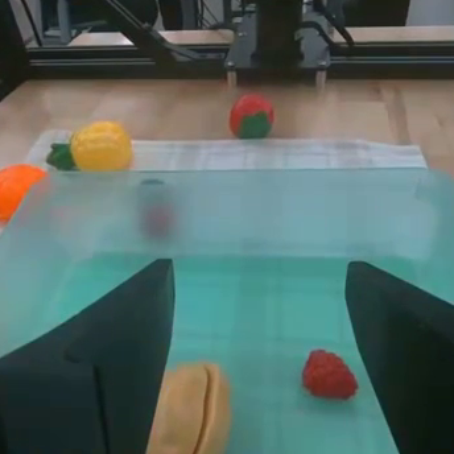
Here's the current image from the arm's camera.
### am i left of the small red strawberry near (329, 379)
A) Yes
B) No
A)

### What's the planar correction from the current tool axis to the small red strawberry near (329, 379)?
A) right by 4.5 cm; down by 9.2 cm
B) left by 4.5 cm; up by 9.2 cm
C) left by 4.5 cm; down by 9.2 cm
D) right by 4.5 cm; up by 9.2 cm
A)

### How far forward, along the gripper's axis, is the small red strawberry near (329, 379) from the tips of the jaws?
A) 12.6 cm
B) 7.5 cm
B)

